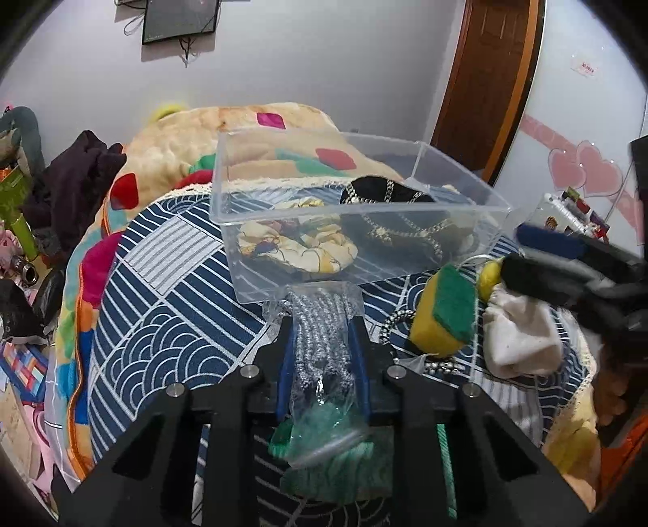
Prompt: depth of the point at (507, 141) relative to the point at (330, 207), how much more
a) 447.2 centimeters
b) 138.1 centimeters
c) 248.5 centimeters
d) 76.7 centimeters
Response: d) 76.7 centimeters

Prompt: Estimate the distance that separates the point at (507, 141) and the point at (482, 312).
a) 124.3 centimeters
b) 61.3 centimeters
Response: a) 124.3 centimeters

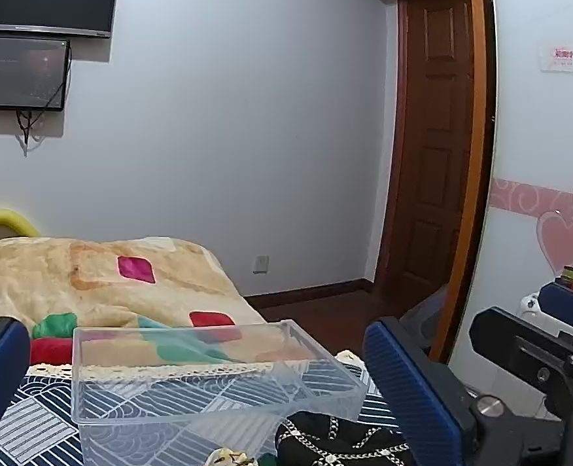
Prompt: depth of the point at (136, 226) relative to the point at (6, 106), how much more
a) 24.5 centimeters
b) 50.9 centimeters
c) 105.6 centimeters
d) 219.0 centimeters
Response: b) 50.9 centimeters

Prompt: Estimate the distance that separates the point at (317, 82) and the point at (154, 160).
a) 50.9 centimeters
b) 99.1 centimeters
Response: b) 99.1 centimeters

